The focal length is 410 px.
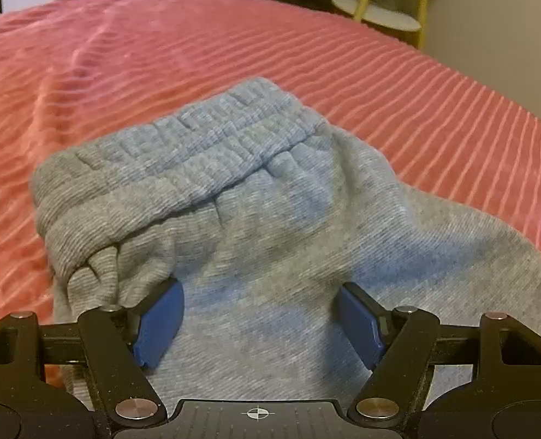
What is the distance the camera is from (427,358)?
0.081 metres

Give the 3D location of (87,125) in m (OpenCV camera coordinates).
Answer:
(-0.125, -0.064, 0.258)

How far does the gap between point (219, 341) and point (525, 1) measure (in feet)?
5.866

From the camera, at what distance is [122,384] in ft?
0.230

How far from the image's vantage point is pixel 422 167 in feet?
0.993

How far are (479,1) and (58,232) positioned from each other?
1.813 m

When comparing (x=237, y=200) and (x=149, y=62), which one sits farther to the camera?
(x=149, y=62)

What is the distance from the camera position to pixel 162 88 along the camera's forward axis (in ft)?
1.010

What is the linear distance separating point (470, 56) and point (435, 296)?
1729mm

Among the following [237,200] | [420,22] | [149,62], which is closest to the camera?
[237,200]

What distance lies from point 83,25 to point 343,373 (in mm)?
436

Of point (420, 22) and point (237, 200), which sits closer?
point (237, 200)

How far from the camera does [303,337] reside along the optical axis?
0.142m

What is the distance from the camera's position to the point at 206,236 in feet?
0.496

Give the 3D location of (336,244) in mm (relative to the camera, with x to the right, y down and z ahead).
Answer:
(26, 10, 163)

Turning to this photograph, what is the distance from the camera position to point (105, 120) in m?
0.265

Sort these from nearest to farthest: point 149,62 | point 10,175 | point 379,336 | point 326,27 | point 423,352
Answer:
point 423,352 < point 379,336 < point 10,175 < point 149,62 < point 326,27

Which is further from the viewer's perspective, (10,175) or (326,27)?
(326,27)

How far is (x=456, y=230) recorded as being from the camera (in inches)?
6.88

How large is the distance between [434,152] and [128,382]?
311mm

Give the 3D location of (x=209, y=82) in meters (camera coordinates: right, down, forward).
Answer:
(-0.050, -0.113, 0.325)

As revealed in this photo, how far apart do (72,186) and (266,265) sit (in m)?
0.082

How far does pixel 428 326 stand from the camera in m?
0.096
